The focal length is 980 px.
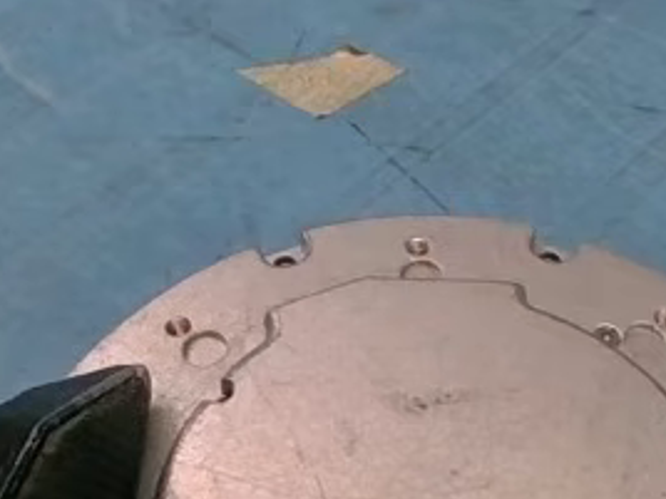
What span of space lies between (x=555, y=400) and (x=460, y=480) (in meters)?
0.01

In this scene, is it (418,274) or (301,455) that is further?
(418,274)

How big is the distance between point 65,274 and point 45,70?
6.9 cm

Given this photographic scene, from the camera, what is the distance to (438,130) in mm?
208

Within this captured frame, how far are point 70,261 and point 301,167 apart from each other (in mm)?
49

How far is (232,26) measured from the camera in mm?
242

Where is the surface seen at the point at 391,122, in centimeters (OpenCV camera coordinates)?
(1.3, -2.6, 21.0)

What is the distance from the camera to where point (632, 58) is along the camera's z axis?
21.9 centimetres

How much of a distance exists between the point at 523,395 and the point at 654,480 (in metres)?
0.01

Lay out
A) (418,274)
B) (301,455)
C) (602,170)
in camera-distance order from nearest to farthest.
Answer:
(301,455), (418,274), (602,170)

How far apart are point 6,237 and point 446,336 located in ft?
0.40

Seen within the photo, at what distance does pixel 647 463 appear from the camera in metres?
0.09

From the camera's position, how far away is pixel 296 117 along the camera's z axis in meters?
0.21

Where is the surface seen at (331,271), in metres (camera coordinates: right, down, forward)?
(0.000, 0.003, 0.118)

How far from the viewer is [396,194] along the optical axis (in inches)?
7.67

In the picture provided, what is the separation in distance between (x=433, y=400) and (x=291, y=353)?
1.6 centimetres

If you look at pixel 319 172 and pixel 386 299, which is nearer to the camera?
pixel 386 299

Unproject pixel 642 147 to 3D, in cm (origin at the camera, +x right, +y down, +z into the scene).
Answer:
(6.2, -2.0, 19.8)

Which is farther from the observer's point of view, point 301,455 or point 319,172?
point 319,172

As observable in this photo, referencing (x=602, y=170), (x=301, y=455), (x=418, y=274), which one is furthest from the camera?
(x=602, y=170)

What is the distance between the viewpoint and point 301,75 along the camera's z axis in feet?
0.74

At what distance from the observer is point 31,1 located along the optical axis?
25.9 cm

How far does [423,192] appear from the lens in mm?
194
